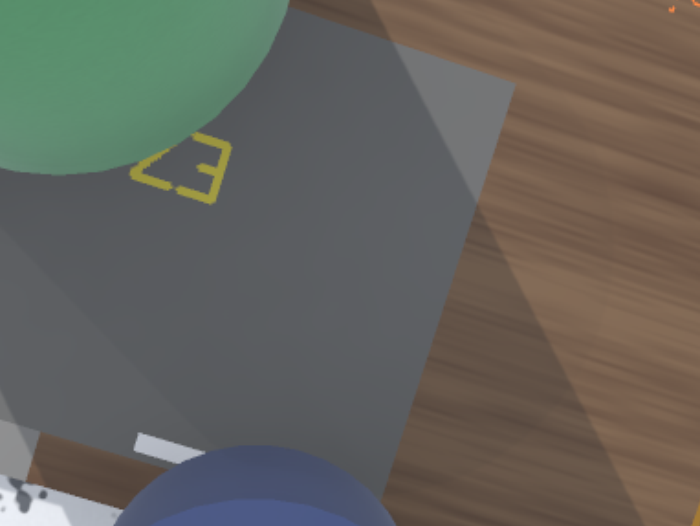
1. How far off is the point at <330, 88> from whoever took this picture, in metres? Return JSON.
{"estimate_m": 0.115}
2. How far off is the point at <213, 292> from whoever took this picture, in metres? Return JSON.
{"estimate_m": 0.113}
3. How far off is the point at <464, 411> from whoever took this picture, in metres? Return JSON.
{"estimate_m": 0.117}
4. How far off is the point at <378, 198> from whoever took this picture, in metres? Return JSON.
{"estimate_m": 0.116}
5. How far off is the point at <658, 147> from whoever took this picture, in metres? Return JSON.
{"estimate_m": 0.121}
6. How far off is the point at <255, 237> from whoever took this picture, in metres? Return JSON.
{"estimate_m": 0.114}
